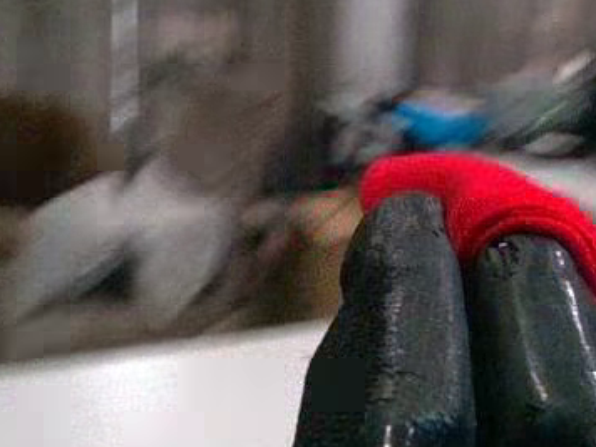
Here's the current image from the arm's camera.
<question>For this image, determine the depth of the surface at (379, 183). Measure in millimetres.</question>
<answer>107mm</answer>
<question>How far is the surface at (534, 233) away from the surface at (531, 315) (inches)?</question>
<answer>0.6in</answer>
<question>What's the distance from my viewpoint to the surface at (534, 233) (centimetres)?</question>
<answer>7.6cm</answer>
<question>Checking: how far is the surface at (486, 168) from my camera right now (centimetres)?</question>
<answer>9.0cm</answer>
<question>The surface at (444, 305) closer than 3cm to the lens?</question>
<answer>No</answer>
